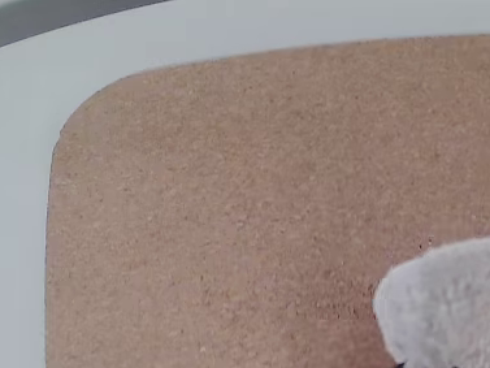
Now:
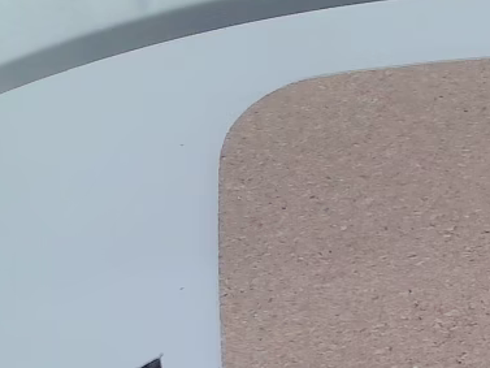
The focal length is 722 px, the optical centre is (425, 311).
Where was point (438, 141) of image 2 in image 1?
[242, 131]
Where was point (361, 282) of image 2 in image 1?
[161, 269]
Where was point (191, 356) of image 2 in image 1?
[23, 337]
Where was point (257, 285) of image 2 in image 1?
[76, 272]
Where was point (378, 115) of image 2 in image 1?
[192, 108]
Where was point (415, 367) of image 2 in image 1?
[202, 348]
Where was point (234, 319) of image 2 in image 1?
[56, 303]
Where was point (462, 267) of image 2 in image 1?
[250, 254]
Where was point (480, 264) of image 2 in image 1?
[267, 251]
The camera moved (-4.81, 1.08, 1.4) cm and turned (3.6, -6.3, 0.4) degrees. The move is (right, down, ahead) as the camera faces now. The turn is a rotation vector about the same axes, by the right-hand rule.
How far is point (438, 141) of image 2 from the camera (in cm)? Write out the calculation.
Match in image 1: (242, 131)
Lens distortion: too large to triangulate
Depth by eye ≈ 26.8 cm
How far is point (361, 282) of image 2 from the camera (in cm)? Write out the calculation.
Match in image 1: (161, 269)
Lens distortion: too large to triangulate
Depth by eye ≈ 24.7 cm
